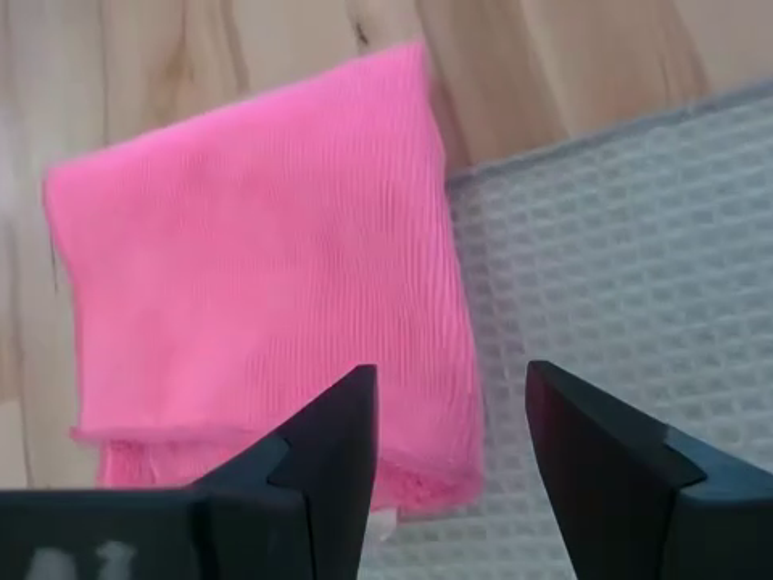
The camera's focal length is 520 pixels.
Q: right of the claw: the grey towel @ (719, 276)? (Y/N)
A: Y
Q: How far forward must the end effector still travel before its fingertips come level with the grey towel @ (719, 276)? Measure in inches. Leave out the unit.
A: 1.8
